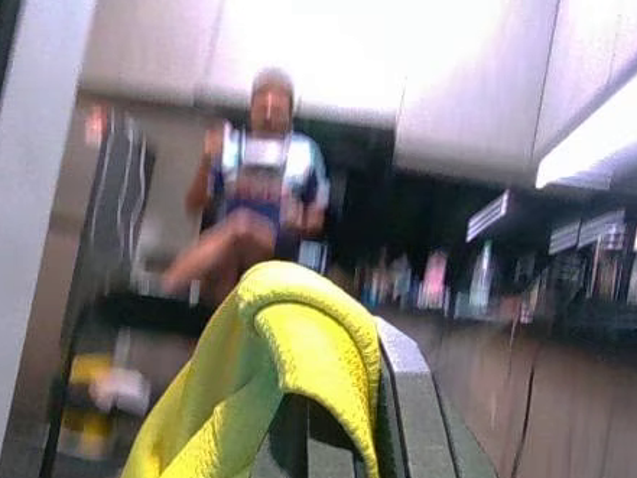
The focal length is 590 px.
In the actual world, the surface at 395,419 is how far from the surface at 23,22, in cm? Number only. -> 117.7
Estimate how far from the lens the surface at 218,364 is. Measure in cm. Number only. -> 11.9
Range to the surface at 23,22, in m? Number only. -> 1.041
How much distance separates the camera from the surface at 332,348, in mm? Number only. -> 81
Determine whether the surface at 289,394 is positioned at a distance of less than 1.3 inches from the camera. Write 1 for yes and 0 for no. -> 0
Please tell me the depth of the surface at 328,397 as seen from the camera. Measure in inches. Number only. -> 2.9
